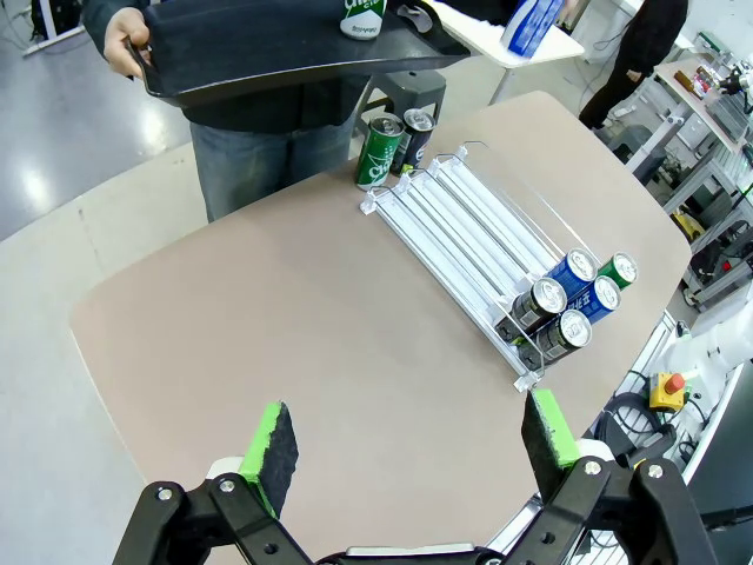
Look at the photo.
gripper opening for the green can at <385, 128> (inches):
1.9
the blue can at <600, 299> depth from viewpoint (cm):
52.3
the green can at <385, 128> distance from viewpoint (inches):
23.5
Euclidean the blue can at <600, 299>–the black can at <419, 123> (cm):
38.2
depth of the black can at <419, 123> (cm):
64.1
